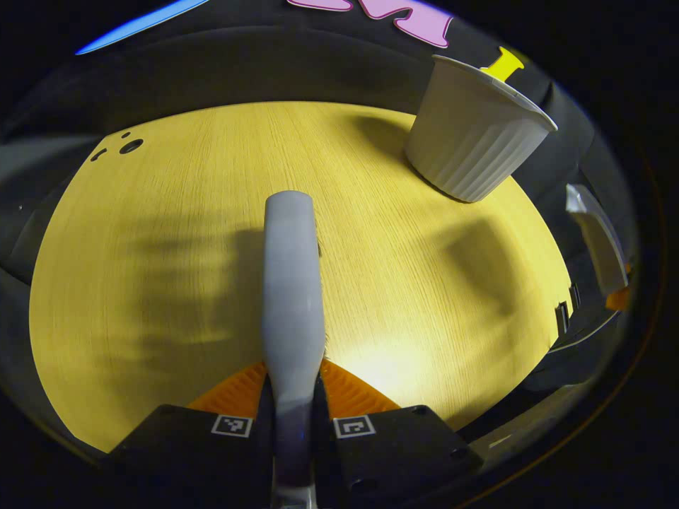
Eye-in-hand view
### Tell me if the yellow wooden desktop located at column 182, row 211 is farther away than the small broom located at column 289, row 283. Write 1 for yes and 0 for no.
1

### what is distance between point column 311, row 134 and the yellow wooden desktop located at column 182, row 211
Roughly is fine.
Looks like 0.29 metres.

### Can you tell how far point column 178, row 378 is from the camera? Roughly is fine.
Roughly 0.14 metres from the viewpoint.

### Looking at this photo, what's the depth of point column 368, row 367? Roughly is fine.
Estimated at 0.21 metres.

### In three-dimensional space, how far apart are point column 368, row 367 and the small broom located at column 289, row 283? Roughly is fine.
Straight line: 0.15 metres.

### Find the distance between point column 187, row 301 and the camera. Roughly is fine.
0.18 metres, roughly.

